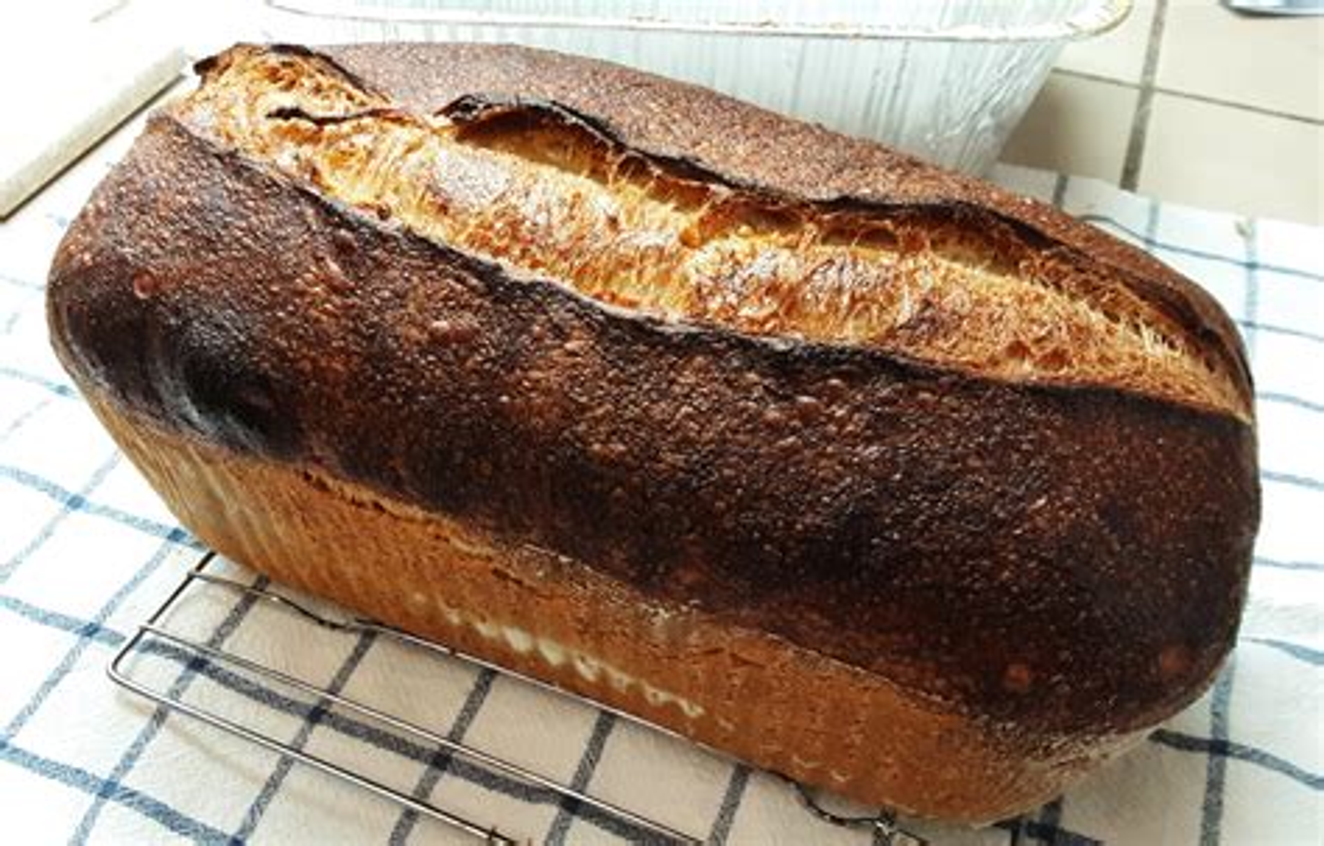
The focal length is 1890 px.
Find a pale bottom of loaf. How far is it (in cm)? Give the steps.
Pixel: (604, 632)
Endpoints: (93, 406), (1057, 791)
Size in the image = sqrt((1057 - 93)**2 + (791 - 406)**2) = 1038 px
True size ~ 24.2 cm
Distance = focal length * true size / size in the image = 1890 * 24.2 / 1038 = 44.1 cm
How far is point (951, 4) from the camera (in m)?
0.566
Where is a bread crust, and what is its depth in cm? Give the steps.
Pixel: (688, 431)
Endpoints: (68, 238), (1233, 607)
Size in the image = sqrt((1233 - 68)**2 + (607 - 238)**2) = 1222 px
True size ~ 26.0 cm
Distance = focal length * true size / size in the image = 1890 * 26.0 / 1222 = 40.2 cm
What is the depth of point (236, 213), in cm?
43.1
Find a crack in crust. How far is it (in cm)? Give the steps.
Pixel: (705, 233)
Endpoints: (185, 107), (1241, 392)
Size in the image = sqrt((1241 - 185)**2 + (392 - 107)**2) = 1094 px
True size ~ 24.6 cm
Distance = focal length * true size / size in the image = 1890 * 24.6 / 1094 = 42.5 cm
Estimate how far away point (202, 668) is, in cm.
48.0
